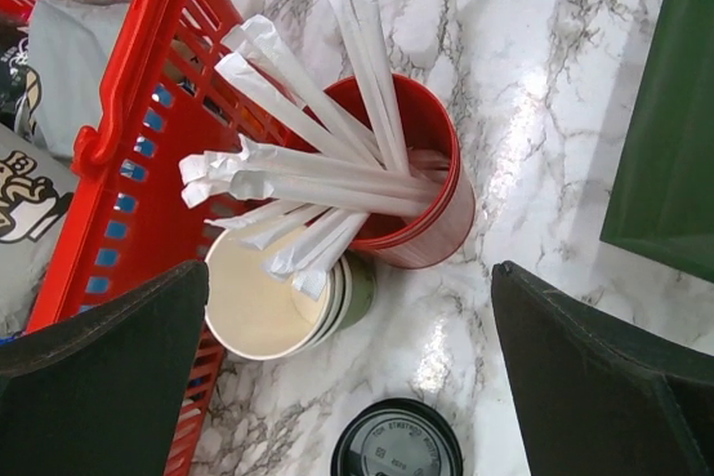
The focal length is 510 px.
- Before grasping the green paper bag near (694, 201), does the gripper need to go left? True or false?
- false
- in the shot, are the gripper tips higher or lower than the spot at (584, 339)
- higher
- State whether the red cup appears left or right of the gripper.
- right
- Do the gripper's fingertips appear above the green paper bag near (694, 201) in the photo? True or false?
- false
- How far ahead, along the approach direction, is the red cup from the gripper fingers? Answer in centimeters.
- 11.1 centimeters
